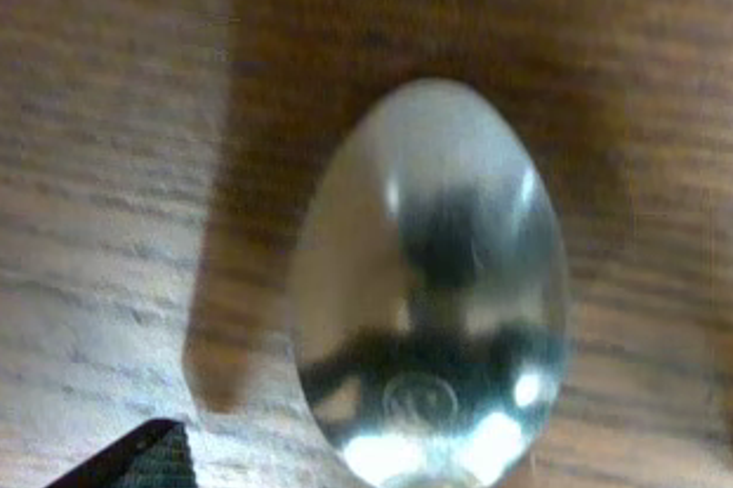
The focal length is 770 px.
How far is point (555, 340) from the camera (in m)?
0.079
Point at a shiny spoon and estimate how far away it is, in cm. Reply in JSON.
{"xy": [430, 265], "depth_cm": 7.3}
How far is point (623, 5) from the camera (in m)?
0.069
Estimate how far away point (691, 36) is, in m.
0.070
